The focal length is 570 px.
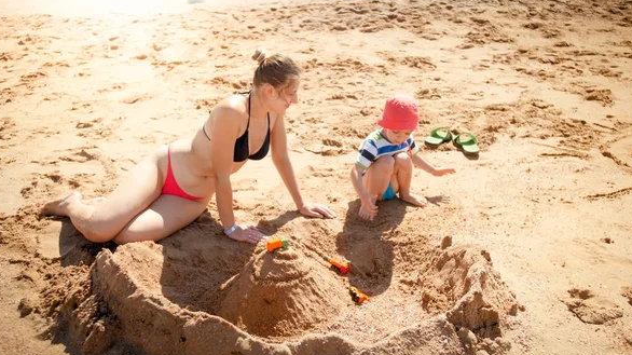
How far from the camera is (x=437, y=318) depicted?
2.46 metres

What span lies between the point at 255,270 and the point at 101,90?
12.7 feet

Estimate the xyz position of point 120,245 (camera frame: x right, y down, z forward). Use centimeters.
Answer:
(-107, 37, 314)

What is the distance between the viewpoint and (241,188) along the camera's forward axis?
13.7 feet

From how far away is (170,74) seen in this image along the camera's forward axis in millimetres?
6188

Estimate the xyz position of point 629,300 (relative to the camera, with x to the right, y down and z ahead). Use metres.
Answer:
(1.60, 0.63, 2.93)

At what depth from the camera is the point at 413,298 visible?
295cm

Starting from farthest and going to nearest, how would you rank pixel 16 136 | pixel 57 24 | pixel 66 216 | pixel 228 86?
pixel 57 24
pixel 228 86
pixel 16 136
pixel 66 216

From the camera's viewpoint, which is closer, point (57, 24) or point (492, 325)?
point (492, 325)

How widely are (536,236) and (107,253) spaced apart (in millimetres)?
2495

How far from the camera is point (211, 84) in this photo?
5900mm

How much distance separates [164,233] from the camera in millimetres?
3342

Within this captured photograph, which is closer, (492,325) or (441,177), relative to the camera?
(492,325)

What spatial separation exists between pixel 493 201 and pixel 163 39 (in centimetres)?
487

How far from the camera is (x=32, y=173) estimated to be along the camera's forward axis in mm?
4308

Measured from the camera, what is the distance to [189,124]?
513 cm

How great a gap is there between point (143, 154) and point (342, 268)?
7.26 ft

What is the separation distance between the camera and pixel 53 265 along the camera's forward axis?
3.28 meters

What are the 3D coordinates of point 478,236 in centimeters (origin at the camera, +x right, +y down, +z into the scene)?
(99, 36, 351)

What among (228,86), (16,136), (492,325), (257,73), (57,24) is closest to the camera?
(492,325)

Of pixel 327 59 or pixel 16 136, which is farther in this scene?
pixel 327 59

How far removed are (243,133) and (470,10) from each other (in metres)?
5.60

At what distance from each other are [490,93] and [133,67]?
152 inches
